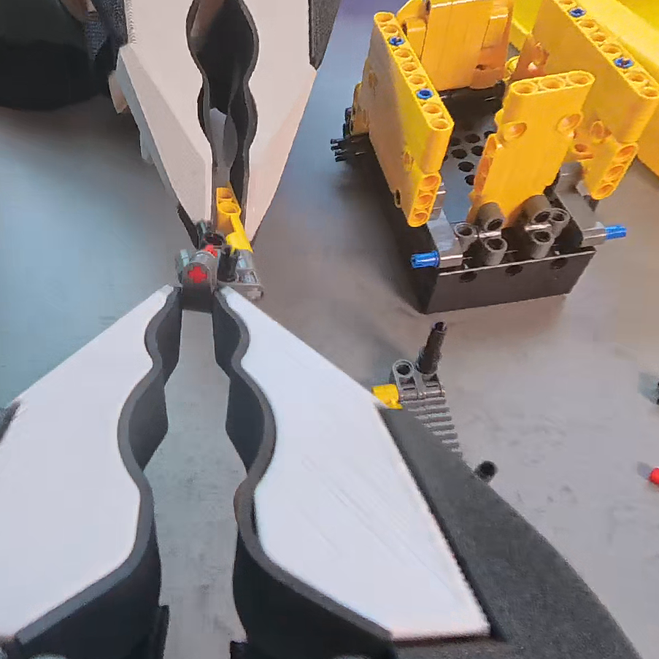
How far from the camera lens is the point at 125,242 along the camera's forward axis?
0.838 ft

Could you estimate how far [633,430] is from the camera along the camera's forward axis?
222 mm

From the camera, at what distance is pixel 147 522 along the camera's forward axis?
0.234ft

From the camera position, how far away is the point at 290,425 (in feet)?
0.30
